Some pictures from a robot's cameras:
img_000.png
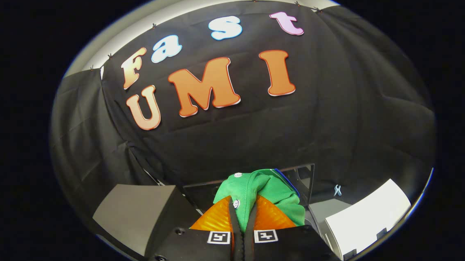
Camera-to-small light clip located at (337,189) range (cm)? The small light clip located at (337,189) lies at roughly 82.5 cm from the camera.
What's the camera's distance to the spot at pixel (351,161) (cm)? Along the camera's viewing axis, the spot at pixel (351,161) is 72.0 cm out.
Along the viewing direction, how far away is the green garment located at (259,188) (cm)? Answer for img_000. In camera coordinates, the green garment located at (259,188) has a depth of 13.0 cm.
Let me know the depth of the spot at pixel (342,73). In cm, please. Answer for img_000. Looking through the camera, the spot at pixel (342,73) is about 59.3 cm away.
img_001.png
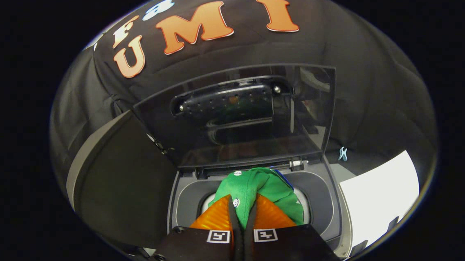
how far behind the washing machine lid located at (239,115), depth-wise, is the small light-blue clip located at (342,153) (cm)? The additional distance from the camera to the small light-blue clip located at (342,153), beyond the washing machine lid located at (239,115), is 58.0 cm.
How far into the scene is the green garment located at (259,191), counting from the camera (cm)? The estimated depth of the green garment located at (259,191) from the camera is 12.9 cm.
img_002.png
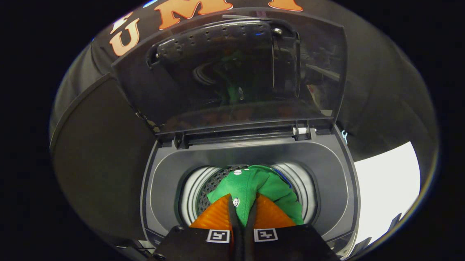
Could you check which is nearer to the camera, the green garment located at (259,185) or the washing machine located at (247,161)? The green garment located at (259,185) and the washing machine located at (247,161) differ in depth, and the closer of them is the green garment.
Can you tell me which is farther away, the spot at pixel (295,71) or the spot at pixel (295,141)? Depth comparison of the spot at pixel (295,71) and the spot at pixel (295,141): the farther is the spot at pixel (295,141).
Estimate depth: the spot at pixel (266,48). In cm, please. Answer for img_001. From the lens, the spot at pixel (266,48) is about 53.1 cm away.
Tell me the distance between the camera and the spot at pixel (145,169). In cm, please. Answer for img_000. The camera sees the spot at pixel (145,169) at a depth of 104.0 cm.
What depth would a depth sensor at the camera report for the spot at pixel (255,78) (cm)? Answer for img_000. The spot at pixel (255,78) is at a depth of 71.3 cm.
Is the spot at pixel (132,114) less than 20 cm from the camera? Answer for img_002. no
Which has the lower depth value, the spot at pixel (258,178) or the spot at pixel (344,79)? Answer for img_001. Between the spot at pixel (258,178) and the spot at pixel (344,79), the one more in the foreground is the spot at pixel (258,178).
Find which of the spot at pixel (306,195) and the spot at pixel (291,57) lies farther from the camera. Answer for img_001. Of the pair the spot at pixel (306,195) and the spot at pixel (291,57), the one farther out is the spot at pixel (291,57).
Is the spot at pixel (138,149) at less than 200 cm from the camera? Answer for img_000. yes
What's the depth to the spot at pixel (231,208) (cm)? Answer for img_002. The distance from the camera to the spot at pixel (231,208) is 9.9 cm.
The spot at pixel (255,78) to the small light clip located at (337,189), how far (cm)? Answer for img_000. Between the spot at pixel (255,78) and the small light clip located at (337,189), the distance is 127.1 cm.
